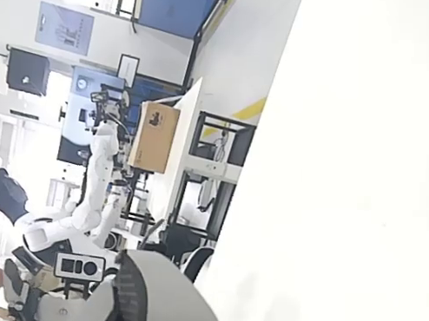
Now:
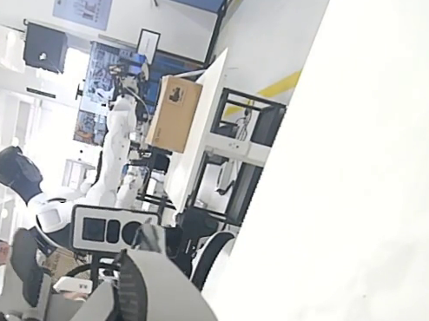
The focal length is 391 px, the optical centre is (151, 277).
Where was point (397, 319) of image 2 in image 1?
[340, 319]
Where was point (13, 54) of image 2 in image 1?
out of view
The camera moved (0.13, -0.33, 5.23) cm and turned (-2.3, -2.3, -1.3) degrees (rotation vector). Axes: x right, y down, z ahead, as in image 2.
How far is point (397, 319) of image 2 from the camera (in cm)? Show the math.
In image 1: (340, 319)
Lens distortion: small
Corrected for the turn = (340, 319) rotated by (2.3, 2.3, 1.3) degrees = (358, 308)
Parallax in x = 358 - 397 = -39 px
Pixels from centre = 358 - 151 = 207 px
Depth = (focal length × move right - pixels from centre × move ahead) / parallax = (391 × 0.13 - 207 × 5.23) / (-39) = (50.83 - 1082.61) / (-39) = -1031.78 / (-39) = 26.5 cm
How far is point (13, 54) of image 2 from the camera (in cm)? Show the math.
In image 1: out of view, so can't triangulate
Depth by eye ≈ 504.8 cm
